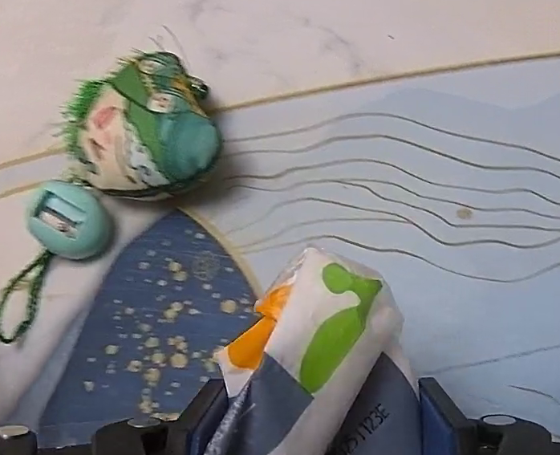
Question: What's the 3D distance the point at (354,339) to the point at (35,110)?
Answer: about 0.28 metres

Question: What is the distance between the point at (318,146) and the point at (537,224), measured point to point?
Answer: about 0.10 metres

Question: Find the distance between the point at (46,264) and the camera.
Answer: about 0.26 metres

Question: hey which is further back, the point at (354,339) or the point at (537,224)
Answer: the point at (537,224)

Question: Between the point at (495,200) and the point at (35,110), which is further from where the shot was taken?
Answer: the point at (35,110)

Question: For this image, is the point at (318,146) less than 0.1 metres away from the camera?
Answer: no

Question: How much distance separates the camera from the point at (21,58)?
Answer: about 0.36 metres

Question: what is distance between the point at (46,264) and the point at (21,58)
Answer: about 0.17 metres

